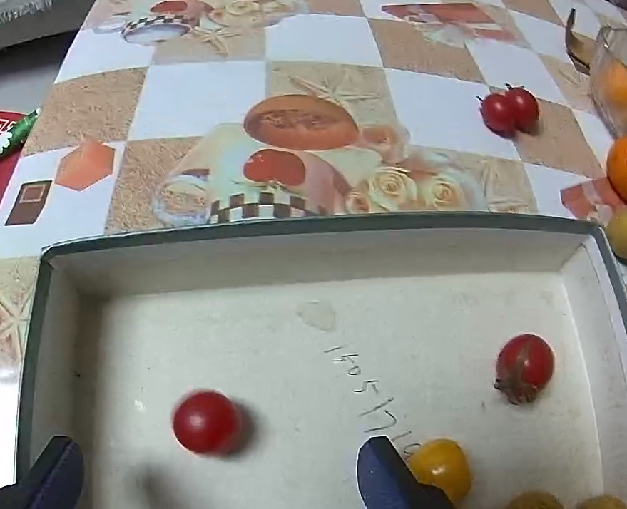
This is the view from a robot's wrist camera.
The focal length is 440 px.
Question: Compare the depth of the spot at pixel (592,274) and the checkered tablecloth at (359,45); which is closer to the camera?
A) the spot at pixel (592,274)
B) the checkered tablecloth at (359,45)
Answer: A) the spot at pixel (592,274)

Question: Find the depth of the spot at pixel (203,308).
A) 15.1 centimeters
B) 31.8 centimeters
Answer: A) 15.1 centimeters

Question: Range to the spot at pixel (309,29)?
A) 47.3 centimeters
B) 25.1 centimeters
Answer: B) 25.1 centimeters

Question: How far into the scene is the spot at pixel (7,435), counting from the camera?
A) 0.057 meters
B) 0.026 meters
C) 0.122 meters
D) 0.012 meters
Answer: C) 0.122 meters

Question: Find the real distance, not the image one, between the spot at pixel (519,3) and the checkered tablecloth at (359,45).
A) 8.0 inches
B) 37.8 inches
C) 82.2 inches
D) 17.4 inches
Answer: A) 8.0 inches

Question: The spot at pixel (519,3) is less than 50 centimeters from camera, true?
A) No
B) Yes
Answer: B) Yes

